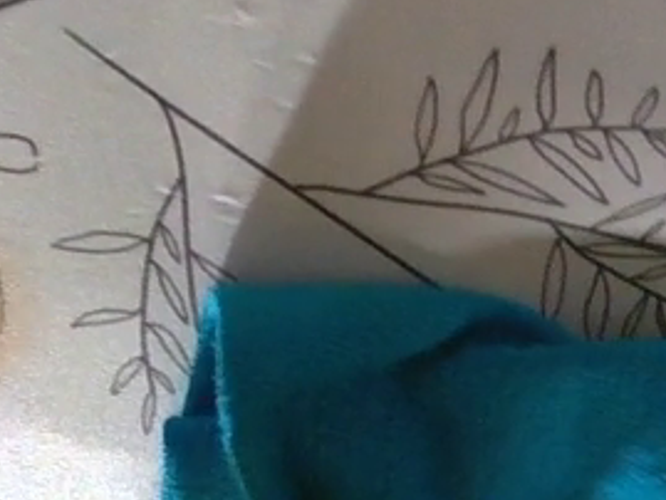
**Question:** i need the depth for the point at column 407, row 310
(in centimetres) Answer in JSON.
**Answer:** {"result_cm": 9.1}

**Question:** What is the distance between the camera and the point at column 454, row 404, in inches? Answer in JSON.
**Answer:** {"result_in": 3.7}

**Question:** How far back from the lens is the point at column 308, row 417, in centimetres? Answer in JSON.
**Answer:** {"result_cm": 9.2}

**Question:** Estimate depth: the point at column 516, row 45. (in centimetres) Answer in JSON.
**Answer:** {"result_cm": 8.1}

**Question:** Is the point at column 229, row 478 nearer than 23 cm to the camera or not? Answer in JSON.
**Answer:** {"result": true}

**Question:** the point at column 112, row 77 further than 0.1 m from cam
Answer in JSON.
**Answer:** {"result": false}

